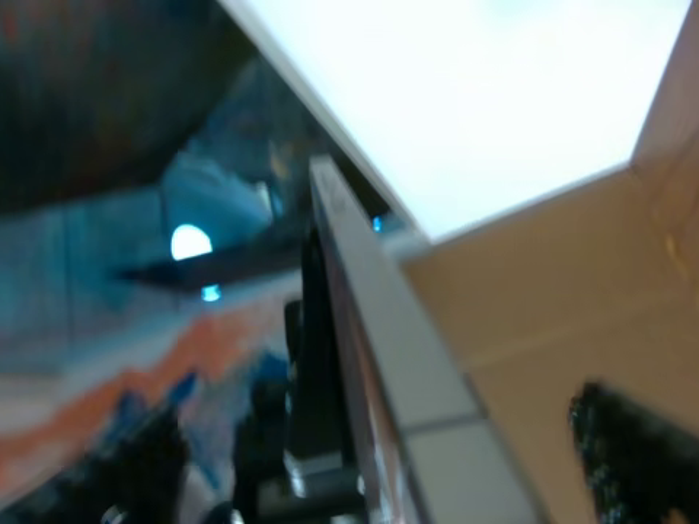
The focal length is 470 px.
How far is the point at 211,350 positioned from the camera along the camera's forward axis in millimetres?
913

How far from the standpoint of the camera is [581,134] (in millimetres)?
626

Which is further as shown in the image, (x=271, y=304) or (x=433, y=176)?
(x=271, y=304)

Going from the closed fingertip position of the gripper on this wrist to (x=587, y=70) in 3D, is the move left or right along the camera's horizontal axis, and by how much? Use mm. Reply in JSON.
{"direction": "right", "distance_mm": 255}

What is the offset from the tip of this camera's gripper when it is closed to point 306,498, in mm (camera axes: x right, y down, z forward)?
(-16, 46, 66)

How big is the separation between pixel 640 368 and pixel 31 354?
114.8 cm

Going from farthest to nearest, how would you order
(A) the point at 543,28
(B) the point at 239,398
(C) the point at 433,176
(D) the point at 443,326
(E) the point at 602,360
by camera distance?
(B) the point at 239,398, (D) the point at 443,326, (E) the point at 602,360, (C) the point at 433,176, (A) the point at 543,28

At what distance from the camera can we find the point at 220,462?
2.751 feet

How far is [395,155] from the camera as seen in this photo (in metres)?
0.56

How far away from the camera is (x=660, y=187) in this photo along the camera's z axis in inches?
26.17

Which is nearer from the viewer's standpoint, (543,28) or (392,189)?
(543,28)

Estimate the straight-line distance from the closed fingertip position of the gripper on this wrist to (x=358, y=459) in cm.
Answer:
6.5

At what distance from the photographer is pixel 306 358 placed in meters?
0.16

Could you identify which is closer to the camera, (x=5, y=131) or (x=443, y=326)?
(x=443, y=326)

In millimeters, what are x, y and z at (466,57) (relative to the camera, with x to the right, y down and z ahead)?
(109, -191, 436)

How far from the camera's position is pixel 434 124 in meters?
0.53

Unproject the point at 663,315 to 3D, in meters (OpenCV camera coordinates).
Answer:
(0.463, 0.079, 0.683)

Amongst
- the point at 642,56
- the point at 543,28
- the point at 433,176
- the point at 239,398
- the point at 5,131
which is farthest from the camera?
the point at 5,131

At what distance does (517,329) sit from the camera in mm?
747

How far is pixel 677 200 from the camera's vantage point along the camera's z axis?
0.63m

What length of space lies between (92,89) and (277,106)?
2.537 feet

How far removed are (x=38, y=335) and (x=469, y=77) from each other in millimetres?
1007

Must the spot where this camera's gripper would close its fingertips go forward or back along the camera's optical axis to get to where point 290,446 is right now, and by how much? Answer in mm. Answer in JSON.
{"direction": "forward", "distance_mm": 59}

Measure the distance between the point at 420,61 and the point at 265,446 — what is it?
370mm

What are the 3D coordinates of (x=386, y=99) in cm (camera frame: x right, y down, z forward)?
(3.7, -16.2, 46.8)

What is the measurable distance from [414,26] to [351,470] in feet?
1.17

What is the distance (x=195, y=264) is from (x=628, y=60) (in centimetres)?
66.6
